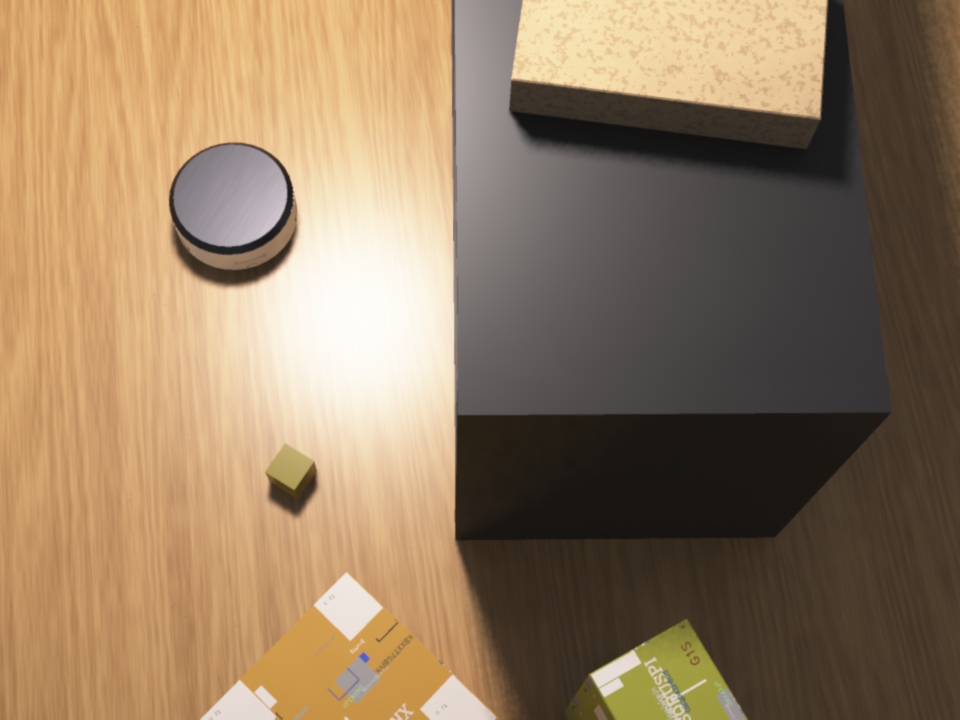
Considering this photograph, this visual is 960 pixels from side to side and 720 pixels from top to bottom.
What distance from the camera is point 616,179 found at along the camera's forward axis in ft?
2.44

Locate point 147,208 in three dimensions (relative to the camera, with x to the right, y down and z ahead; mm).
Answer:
(-234, -107, 1025)

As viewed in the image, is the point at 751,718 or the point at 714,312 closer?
the point at 714,312

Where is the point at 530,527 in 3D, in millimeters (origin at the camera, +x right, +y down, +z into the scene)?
(32, 106, 917)

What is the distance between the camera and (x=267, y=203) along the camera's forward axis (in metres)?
0.99

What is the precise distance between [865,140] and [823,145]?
32.4 cm

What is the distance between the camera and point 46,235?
1016 mm

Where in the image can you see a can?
(233, 206)

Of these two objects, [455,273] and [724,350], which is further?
[455,273]

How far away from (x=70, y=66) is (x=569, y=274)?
0.51 metres

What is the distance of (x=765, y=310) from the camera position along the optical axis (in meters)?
0.72

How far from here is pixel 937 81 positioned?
3.522 ft

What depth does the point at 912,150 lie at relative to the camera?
3.456 ft

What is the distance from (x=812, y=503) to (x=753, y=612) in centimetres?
8.4

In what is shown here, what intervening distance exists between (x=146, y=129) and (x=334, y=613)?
384mm

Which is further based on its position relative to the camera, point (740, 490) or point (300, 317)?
point (300, 317)

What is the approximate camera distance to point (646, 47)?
0.73 m

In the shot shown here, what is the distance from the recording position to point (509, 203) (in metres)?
0.74
